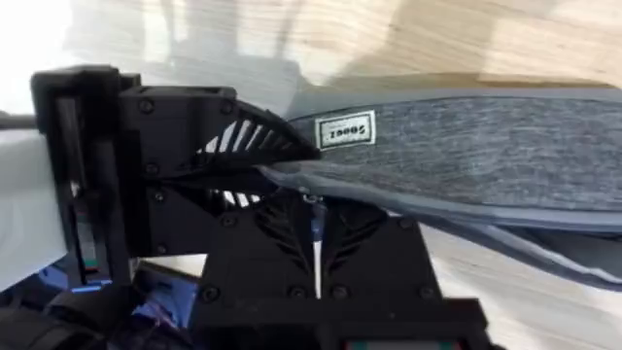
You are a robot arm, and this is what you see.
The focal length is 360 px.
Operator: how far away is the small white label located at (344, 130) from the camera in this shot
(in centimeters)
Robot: It's roughly 21.0 cm from the lens.
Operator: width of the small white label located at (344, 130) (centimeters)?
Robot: My estimate is 1.9 cm.
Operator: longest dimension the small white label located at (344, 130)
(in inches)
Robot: 1.4 in or so.
